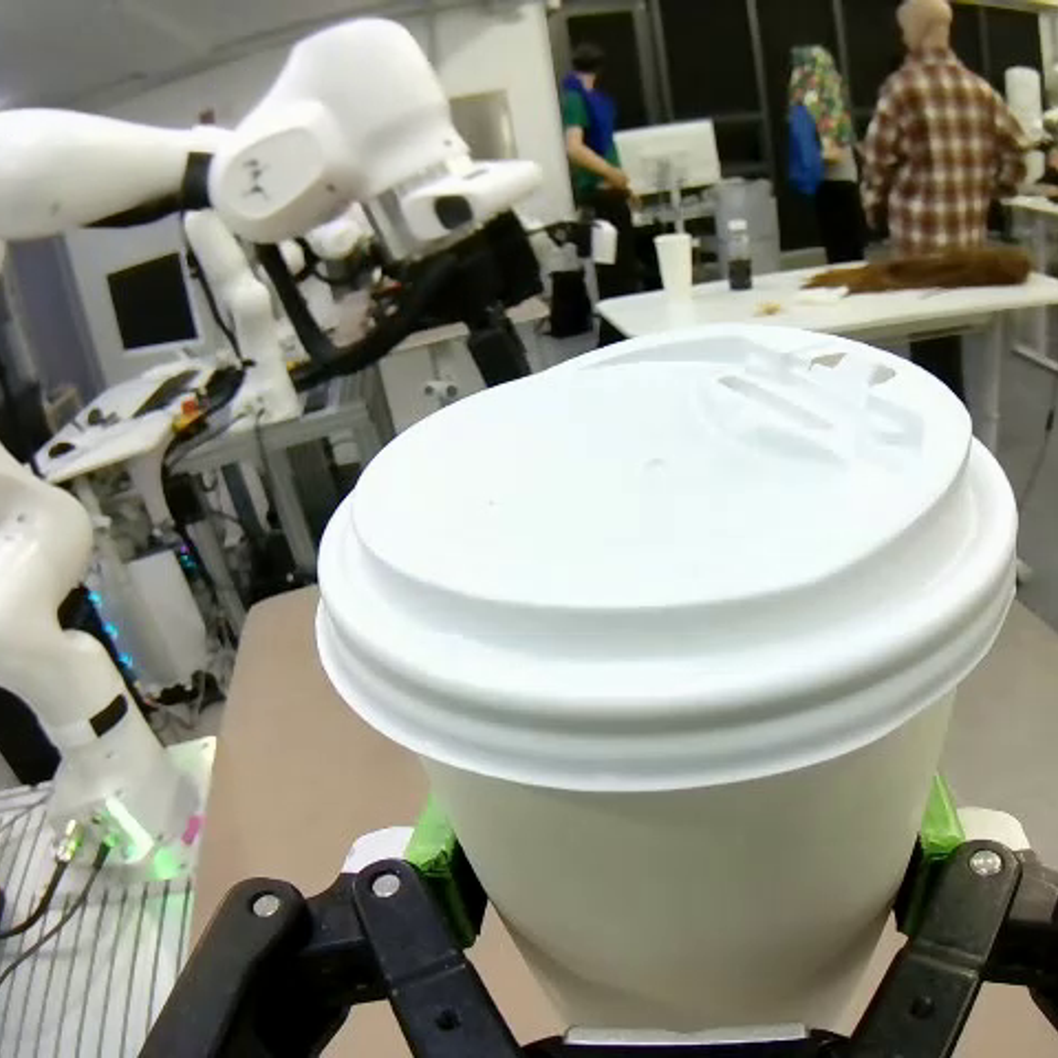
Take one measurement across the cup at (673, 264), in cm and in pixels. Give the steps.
Actual size ≈ 14.7 cm
Endpoints: (673, 234), (673, 292)
Size in the image = 292 - 234 = 58 px
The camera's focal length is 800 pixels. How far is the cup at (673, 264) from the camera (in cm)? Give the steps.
Distance from the camera = focal length × actual size / size in the image = 800 × 14.7 / 58 = 202.8 cm
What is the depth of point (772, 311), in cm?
177.8
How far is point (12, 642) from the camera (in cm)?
59.7
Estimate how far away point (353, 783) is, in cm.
65.1
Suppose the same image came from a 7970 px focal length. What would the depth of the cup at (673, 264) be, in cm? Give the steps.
Distance from the camera = focal length × actual size / size in the image = 7970 × 14.7 / 58 = 2020.0 cm
